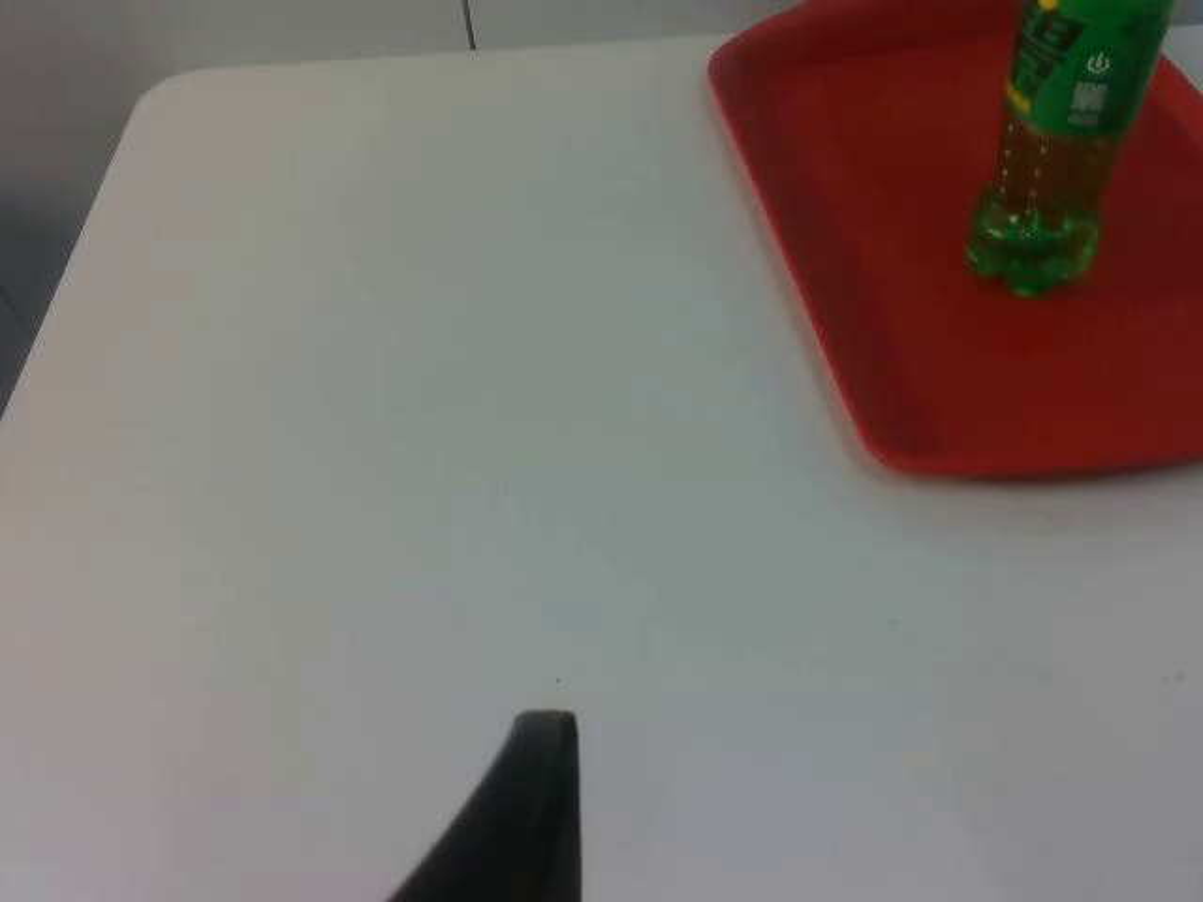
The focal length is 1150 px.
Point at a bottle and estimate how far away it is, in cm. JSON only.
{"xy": [1083, 64], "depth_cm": 45.9}
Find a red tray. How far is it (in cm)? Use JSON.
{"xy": [861, 104], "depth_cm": 67.2}
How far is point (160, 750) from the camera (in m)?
0.434
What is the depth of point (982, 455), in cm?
48.8
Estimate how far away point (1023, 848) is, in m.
0.392
